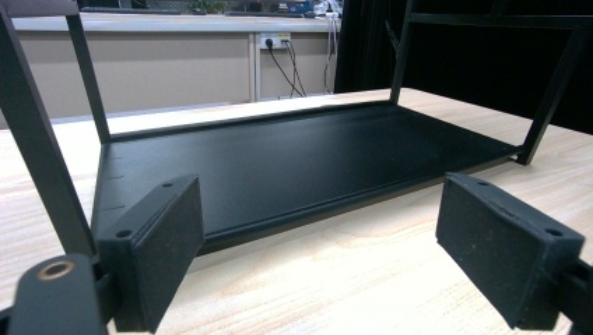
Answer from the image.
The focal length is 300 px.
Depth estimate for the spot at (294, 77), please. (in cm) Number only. 158.9
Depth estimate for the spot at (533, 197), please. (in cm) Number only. 23.2
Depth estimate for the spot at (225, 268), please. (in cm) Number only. 15.8
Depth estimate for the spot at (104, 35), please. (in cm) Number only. 108.8
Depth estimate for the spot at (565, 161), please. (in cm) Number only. 29.6
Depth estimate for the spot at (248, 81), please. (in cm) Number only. 145.6
